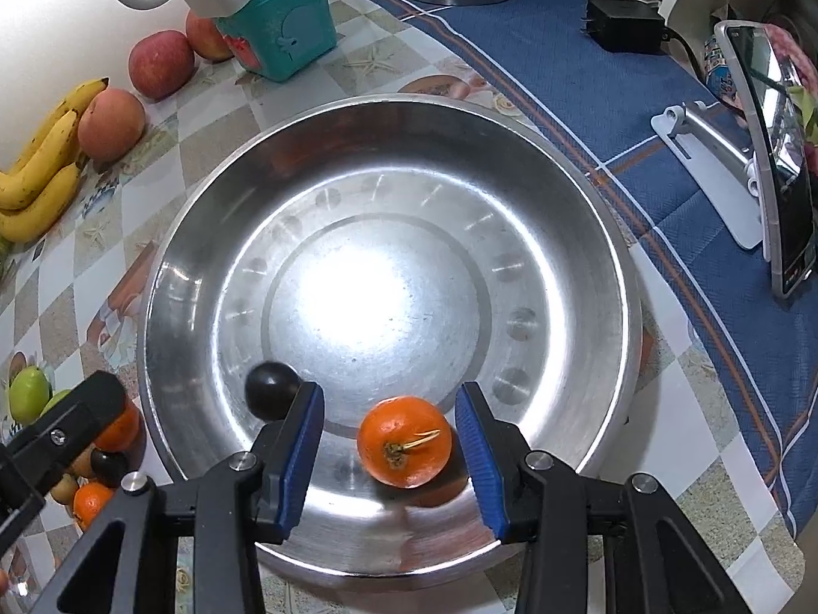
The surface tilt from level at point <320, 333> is 0 degrees.
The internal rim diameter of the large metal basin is 22 centimetres.
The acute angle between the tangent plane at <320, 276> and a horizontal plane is 1 degree.
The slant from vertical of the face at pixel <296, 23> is 3 degrees.
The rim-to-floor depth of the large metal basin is 3 centimetres.
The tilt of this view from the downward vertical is 19 degrees.
